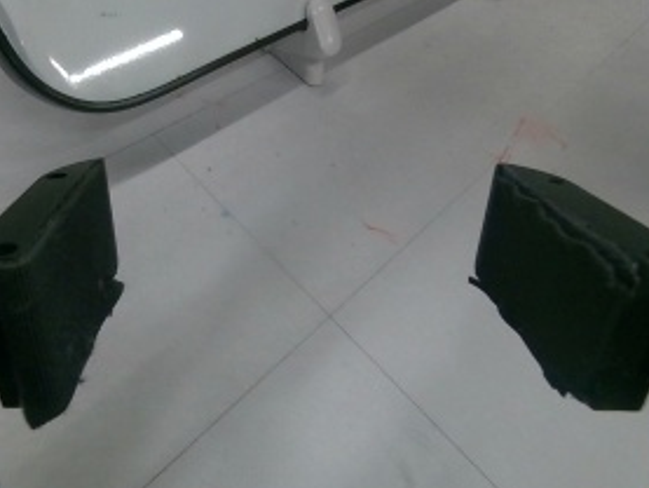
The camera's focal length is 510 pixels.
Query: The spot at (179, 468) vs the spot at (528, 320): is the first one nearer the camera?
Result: no
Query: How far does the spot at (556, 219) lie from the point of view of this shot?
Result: about 8.7 cm
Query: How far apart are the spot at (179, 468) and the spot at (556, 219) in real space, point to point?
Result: about 10.5 cm
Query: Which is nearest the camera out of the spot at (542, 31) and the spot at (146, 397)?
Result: the spot at (146, 397)
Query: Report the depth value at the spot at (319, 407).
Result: about 14.9 cm
